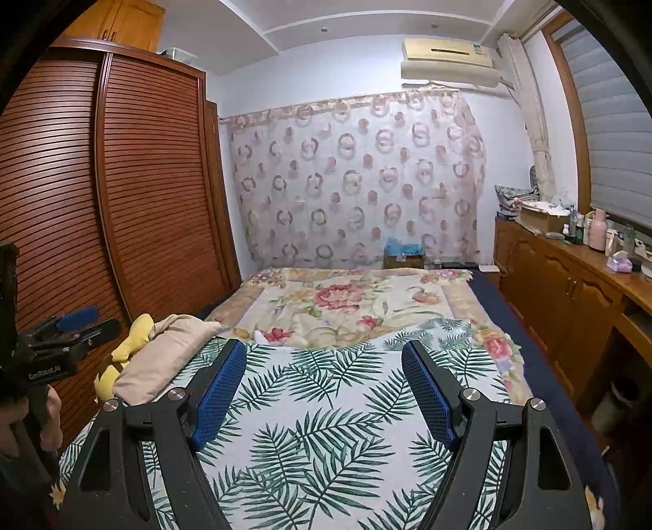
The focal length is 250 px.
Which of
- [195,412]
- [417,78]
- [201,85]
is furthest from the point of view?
[417,78]

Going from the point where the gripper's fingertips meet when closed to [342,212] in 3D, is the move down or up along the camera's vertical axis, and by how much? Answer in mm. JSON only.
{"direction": "up", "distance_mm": 487}

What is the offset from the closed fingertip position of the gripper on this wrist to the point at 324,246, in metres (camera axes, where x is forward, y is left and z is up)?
(1.664, 0.013, 0.268)

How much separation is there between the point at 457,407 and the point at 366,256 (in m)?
1.723

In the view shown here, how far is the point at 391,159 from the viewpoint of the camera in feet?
4.857

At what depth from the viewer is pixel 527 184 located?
1330mm

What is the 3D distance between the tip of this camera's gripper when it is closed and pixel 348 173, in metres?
1.621

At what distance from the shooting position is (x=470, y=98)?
120.2 centimetres

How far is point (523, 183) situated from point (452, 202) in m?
0.634

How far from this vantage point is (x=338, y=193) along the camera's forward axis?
5.358ft

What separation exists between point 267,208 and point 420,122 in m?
1.217

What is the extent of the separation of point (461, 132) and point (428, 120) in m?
0.238

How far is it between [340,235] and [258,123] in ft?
3.307

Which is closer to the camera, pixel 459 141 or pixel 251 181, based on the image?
pixel 459 141

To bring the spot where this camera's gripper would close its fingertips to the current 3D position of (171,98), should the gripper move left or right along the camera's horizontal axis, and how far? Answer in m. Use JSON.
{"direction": "left", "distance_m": 0.650}

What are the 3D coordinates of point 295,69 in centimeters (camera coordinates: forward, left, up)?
(133.7, 21.5, 146.4)

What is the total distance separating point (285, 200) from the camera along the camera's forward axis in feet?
5.621

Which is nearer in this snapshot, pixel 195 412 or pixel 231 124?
pixel 195 412

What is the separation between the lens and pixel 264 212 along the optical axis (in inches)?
69.82

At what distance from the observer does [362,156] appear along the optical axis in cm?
150.9

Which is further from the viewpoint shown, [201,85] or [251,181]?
[251,181]

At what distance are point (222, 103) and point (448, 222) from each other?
189.1 centimetres

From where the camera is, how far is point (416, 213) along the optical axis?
1.587m

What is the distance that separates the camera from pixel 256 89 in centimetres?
143.1

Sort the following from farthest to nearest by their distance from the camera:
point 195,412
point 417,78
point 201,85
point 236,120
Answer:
point 236,120 > point 417,78 > point 201,85 > point 195,412

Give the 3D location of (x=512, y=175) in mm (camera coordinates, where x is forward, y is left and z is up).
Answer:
(1334, -1309, 733)

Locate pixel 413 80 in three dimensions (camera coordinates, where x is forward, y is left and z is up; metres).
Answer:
(1.238, -0.577, 1.309)
